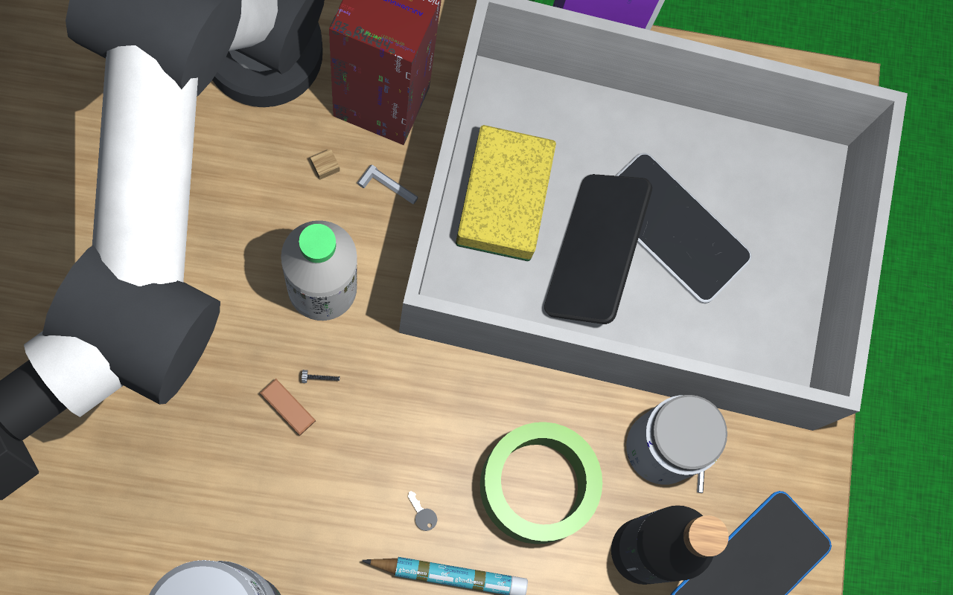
> Depth of the hex key at column 386, row 182 from the viewer?
4.1 feet.
> I need to know if the phone at column 598, row 248 is closer than 2.4 feet to the camera.
Nope.
> Is the jar at column 677, row 439 out past 2.2 feet from the camera?
Yep.
> depth from camera for point column 512, row 302
4.1 feet.
> distance from camera to point column 626, row 84?
4.2 feet.
> Where along the depth axis is point column 552, row 0, counting from the camera?
7.1 feet.
> Give an estimate of the distance between the jar at column 677, row 439 and the hex key at column 386, row 182.
1.2 feet.
